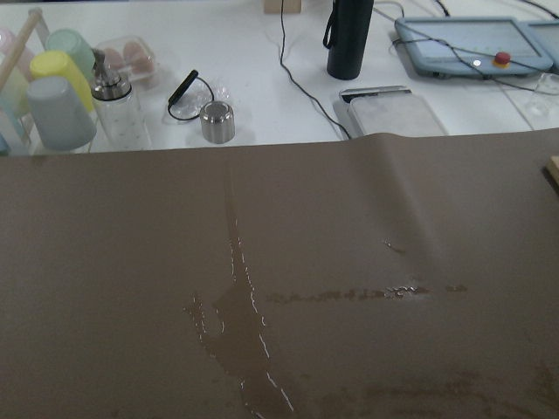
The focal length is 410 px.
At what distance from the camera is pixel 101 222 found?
0.441 m

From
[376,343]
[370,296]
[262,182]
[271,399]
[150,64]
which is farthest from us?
[150,64]

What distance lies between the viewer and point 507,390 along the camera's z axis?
14.22 inches

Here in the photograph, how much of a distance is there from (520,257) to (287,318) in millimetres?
261

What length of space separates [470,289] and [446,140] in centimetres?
21.0

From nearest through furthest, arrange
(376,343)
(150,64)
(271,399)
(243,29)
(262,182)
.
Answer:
(271,399) < (376,343) < (262,182) < (150,64) < (243,29)

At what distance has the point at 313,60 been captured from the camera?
0.787 meters

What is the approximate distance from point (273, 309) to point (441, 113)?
17.94 inches

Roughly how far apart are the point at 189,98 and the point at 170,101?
0.110 ft

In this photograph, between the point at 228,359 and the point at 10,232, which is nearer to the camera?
the point at 228,359

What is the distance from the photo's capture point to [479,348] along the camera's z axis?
38.1 centimetres

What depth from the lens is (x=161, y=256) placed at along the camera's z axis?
42.1cm

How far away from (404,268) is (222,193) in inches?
8.56

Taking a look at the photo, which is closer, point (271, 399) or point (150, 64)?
point (271, 399)

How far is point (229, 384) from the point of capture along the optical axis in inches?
13.97

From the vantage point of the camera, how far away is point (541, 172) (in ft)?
1.664

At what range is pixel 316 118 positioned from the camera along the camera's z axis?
690 mm

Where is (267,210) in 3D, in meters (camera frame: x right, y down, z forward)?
(-0.014, -0.001, 0.458)

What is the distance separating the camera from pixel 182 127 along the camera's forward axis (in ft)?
2.150

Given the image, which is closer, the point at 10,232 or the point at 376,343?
the point at 376,343

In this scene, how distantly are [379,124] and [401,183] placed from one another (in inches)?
6.31

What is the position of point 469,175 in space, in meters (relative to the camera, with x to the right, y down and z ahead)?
(0.233, -0.045, 0.499)

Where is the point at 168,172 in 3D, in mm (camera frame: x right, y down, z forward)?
(-133, -47, 483)
